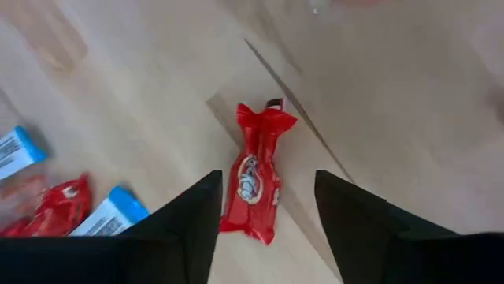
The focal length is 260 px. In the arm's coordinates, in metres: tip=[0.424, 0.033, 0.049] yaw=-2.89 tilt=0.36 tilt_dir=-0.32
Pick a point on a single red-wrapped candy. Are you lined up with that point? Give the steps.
Single red-wrapped candy: at (255, 185)
Spot straight below the gripper: (292, 159)
Gap right in the picture: about -0.018 m
Gap up in the picture: about -0.014 m
Picture right, in the arm's axes = (cos(yaw), sin(yaw)) = (cos(-2.89), sin(-2.89)) = (-0.969, -0.249)
Picture up, in the arm's axes = (-sin(yaw), cos(yaw)) = (0.249, -0.969)
Move = gap right * picture right + gap up * picture up = -0.018 * (-0.969, -0.249) + (-0.014) * (0.249, -0.969) = (0.014, 0.018) m
Target = tip + move = (0.424, 0.033) + (0.014, 0.018) = (0.438, 0.051) m
Length of the move = sqrt(0.014^2 + 0.018^2) = 0.023 m
Lined up (within 0.02 m)? 0.023 >= 0.02, so no
